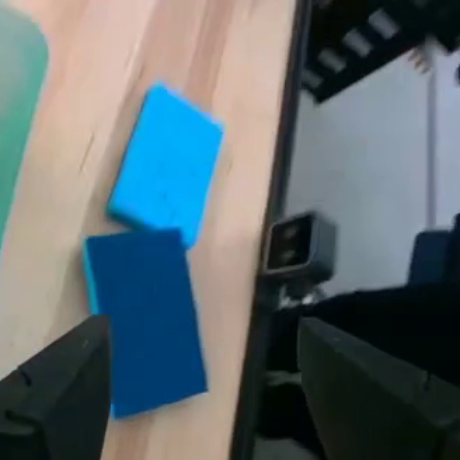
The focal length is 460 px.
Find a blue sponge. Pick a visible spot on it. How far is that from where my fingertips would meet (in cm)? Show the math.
Where the fingertips would meet: at (213, 336), depth ≈ 11.0 cm
Blue sponge: at (136, 267), depth ≈ 29.2 cm
Ahead = object depth - fingertip depth = 29.2 - 11.0 = 18.2 cm
Right of the fingertips ≈ -3.2 cm
Down from the fingertips ≈ -1.3 cm
Total distance = √(ahead² + right² + down²) = √(18.2² + (-3.2)² + (-1.3)²) = 18.5 cm
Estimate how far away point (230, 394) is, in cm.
33.7
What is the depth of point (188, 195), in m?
0.335
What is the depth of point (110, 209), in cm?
29.8
